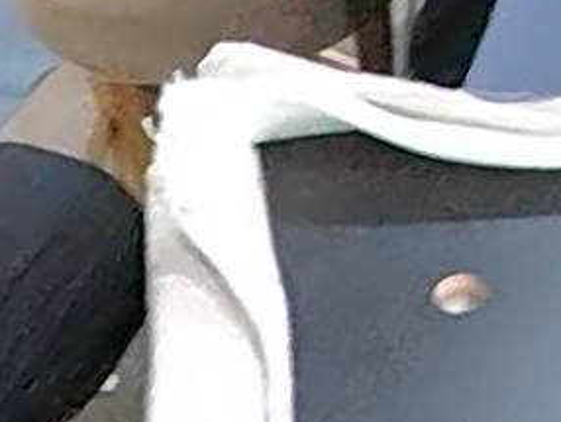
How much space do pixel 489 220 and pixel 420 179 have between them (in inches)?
1.33

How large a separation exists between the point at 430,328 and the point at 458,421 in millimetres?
51

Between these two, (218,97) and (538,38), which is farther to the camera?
(538,38)

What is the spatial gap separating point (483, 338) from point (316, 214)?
0.307 ft

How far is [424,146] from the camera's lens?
465mm

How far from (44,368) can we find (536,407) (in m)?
0.218

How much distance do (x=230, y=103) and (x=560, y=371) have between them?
0.191 meters

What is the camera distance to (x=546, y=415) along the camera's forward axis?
505 mm

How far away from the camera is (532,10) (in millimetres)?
777

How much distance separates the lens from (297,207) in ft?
1.625

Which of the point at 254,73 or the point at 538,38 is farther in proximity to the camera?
the point at 538,38

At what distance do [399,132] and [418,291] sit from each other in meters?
0.073

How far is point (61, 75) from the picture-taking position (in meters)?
2.111

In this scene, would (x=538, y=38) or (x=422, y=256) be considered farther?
(x=538, y=38)

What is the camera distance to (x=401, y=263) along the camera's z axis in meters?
0.485

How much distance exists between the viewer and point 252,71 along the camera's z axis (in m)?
0.503

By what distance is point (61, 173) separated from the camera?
49.0 centimetres

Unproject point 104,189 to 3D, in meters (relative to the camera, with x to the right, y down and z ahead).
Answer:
(-0.076, -0.009, 0.496)

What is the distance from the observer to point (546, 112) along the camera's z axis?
1.594 ft

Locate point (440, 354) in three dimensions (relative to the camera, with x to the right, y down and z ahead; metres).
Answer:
(0.072, 0.065, 0.503)

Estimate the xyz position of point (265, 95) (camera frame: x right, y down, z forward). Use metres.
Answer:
(-0.006, -0.051, 0.490)
